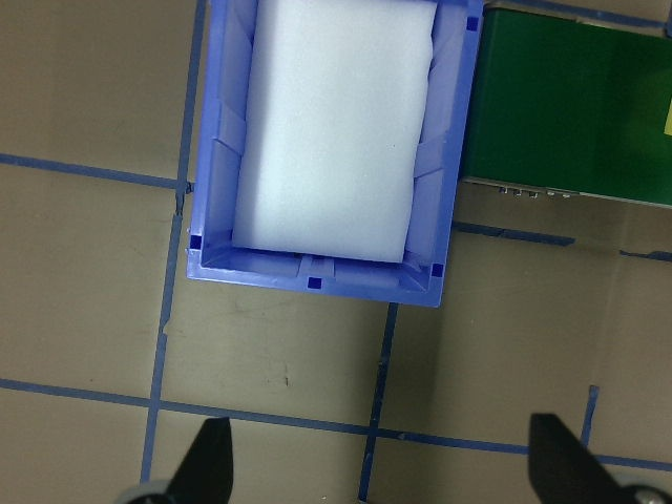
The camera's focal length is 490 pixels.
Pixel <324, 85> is 35 millimetres above the table.
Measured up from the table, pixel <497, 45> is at 70 millimetres.
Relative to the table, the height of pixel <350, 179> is 35 millimetres.
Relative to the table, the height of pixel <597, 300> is 0 millimetres.
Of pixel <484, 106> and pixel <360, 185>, pixel <360, 185> is lower.
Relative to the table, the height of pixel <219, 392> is 0 millimetres.
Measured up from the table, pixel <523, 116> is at 70 millimetres.
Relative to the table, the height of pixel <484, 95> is 70 millimetres.
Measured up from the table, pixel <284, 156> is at 36 millimetres.
